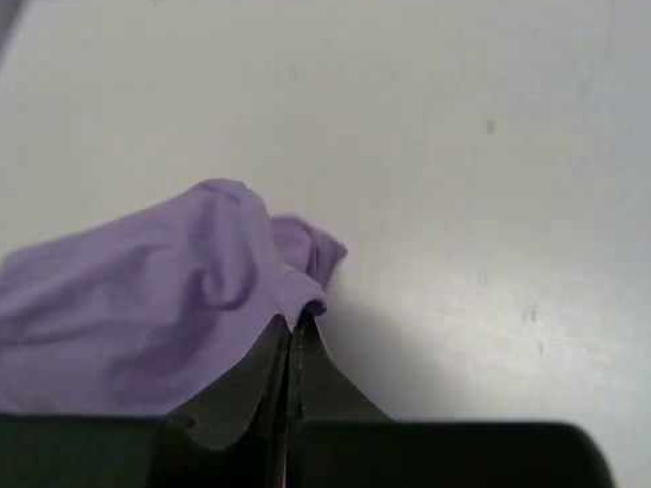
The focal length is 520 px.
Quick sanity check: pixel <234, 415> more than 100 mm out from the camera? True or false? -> false
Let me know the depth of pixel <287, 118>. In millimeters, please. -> around 506 mm
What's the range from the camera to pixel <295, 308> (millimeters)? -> around 142 mm
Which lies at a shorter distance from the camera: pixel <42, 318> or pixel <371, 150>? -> pixel <42, 318>
